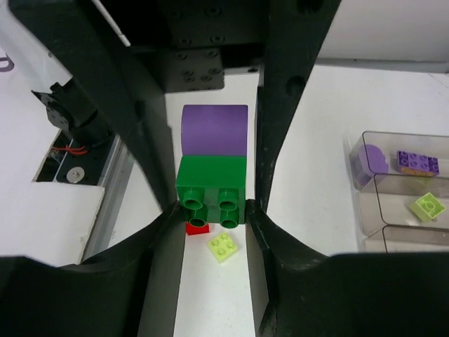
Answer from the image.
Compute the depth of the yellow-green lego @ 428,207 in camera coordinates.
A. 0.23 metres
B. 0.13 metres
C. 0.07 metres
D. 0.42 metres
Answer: D.
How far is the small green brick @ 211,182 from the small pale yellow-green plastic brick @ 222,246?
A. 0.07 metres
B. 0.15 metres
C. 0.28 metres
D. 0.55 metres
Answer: C.
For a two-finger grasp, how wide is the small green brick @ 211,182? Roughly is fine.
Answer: 0.03 metres
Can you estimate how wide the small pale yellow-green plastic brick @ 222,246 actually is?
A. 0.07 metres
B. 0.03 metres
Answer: B.
